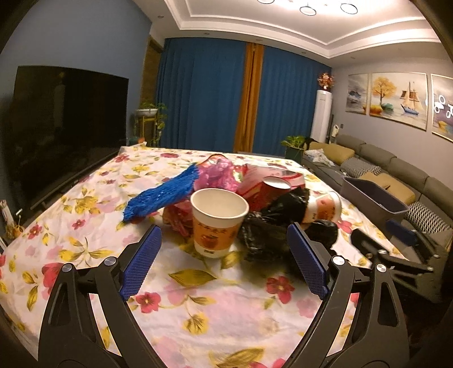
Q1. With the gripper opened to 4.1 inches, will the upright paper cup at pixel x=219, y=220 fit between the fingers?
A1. Yes.

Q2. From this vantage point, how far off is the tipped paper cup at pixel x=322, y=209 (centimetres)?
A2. 28.9 centimetres.

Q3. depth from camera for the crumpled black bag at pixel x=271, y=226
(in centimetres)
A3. 21.0 centimetres.

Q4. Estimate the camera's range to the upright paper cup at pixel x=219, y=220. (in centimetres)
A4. 18.5 centimetres.

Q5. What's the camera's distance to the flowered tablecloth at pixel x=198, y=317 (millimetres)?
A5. 136 millimetres.

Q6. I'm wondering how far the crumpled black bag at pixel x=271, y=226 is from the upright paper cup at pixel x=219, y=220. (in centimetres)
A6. 7.2 centimetres.

